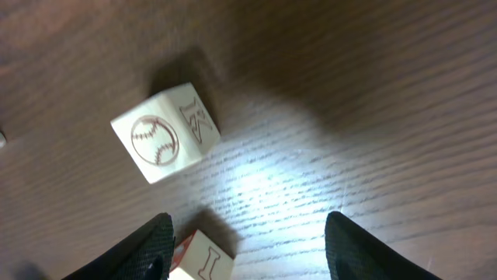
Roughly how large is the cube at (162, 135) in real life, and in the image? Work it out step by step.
Real size ~ 3.9 cm
Edges: (130, 154), (207, 111)
Size in pixels = sqrt((207 - 130)**2 + (154 - 111)**2) = 88 px
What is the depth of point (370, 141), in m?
0.12
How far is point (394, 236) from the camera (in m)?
0.13
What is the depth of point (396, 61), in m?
0.10
